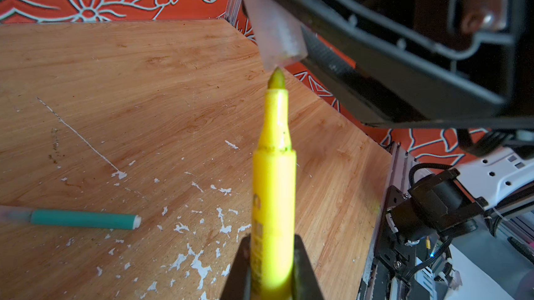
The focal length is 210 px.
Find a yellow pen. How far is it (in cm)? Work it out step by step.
Position in the image: (275, 156)
Edges: (253, 194), (295, 195)
Apparent size = √((295 - 253)² + (195 - 194)²) = 42 px
Actual size ≈ 1.4 cm
Depth = focal length × actual size / apparent size = 210 × 1.4 / 42 = 7.0 cm
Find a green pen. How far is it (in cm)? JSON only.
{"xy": [76, 220], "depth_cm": 22.7}
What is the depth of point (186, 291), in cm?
23.3
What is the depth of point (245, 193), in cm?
34.1
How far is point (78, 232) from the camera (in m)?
0.229
